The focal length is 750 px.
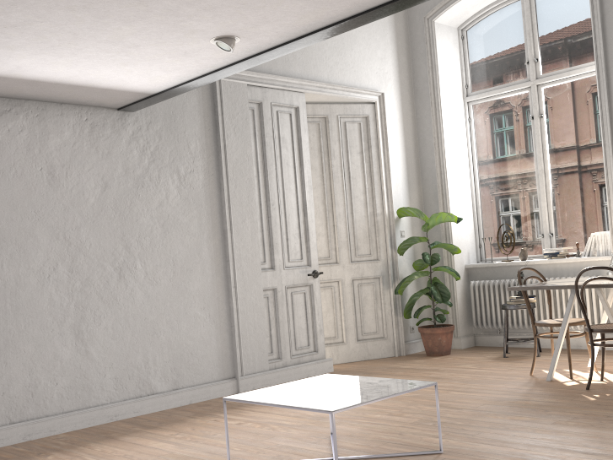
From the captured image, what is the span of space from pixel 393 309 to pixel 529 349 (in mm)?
1487

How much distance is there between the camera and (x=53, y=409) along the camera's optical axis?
5412 mm

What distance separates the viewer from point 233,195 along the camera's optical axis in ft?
22.3

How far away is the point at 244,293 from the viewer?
678cm

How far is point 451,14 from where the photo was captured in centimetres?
862

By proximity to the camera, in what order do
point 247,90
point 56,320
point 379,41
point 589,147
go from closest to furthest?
point 56,320 < point 247,90 < point 589,147 < point 379,41

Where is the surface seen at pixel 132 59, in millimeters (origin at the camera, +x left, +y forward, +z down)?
(1088, 4680, -1066)

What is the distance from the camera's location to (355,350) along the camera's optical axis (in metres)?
8.05

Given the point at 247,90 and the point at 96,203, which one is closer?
the point at 96,203

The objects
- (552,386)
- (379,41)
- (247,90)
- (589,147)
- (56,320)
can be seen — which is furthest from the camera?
(379,41)

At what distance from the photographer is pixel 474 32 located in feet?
29.0

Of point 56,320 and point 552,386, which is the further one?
point 552,386

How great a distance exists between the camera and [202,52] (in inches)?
184

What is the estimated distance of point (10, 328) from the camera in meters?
5.25

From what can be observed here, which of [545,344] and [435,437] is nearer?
[435,437]

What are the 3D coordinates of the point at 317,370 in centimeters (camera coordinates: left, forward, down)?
(-11, 731, 137)

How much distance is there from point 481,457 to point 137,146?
3680 millimetres

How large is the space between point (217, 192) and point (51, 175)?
1.57 m

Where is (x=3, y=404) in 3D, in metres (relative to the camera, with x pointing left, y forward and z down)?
(2.12, 5.16, 1.22)

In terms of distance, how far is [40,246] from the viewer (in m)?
5.45

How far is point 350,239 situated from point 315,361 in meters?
1.50

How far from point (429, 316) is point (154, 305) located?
3751mm

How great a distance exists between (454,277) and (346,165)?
1679 millimetres
